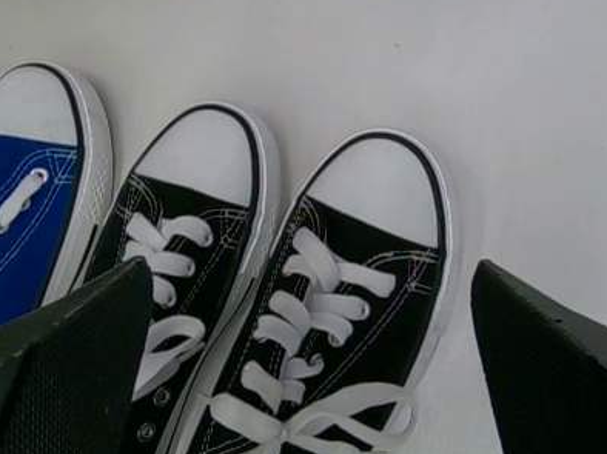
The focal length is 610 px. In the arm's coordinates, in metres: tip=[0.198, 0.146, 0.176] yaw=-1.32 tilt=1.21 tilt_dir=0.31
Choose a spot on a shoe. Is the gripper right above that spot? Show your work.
Shoe: pixel (305, 397)
Going straight down, the gripper lands at: (364, 334)
Offset right in the picture ≈ -0.022 m
Offset up in the picture ≈ -0.027 m
Picture right, in the arm's axes = (cos(yaw), sin(yaw)) = (cos(-1.32), sin(-1.32)) = (0.248, -0.969)
Picture up, in the arm's axes = (-sin(yaw), cos(yaw)) = (0.969, 0.248)
Move = offset right × picture right + offset up × picture up = -0.022 × (0.248, -0.969) + (-0.027) × (0.969, 0.248) = (-0.032, 0.015) m
Goal = tip + move = (0.198, 0.146) + (-0.032, 0.015) = (0.166, 0.161) m
Distance to move = √((-0.032)² + 0.015²) = 0.035 m
Lined up (within 0.02 m)? 0.035 ≥ 0.02, so no
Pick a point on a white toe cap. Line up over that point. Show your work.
White toe cap: pixel (376, 182)
Going straight down, the gripper lands at: (364, 334)
Offset right in the picture ≈ 0.008 m
Offset up in the picture ≈ 0.071 m
Picture right, in the arm's axes = (cos(yaw), sin(yaw)) = (cos(-1.32), sin(-1.32)) = (0.248, -0.969)
Picture up, in the arm's axes = (-sin(yaw), cos(yaw)) = (0.969, 0.248)
Move = offset right × picture right + offset up × picture up = 0.008 × (0.248, -0.969) + 0.071 × (0.969, 0.248) = (0.071, 0.010) m
Goal = tip + move = (0.198, 0.146) + (0.071, 0.010) = (0.269, 0.156) m
Distance to move = √(0.071² + 0.010²) = 0.072 m
Lined up already (within 0.02 m)? 0.072 ≥ 0.02, so no
